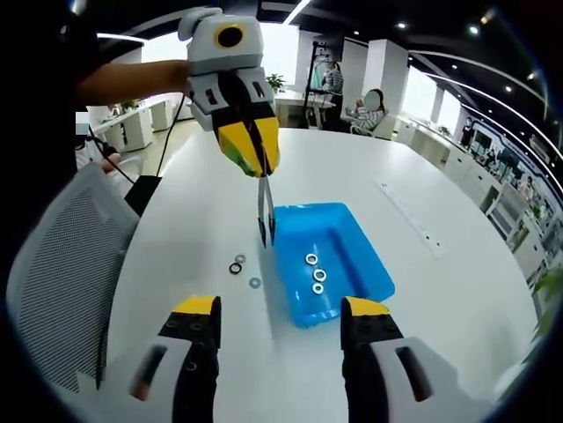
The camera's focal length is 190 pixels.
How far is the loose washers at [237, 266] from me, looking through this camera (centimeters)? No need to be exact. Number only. 25
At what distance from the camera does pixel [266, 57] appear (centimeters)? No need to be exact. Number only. 286
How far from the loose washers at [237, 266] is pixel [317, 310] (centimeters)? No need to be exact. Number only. 12
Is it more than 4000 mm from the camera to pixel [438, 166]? no
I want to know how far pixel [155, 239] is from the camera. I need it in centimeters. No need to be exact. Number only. 26
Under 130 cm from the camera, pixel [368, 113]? no
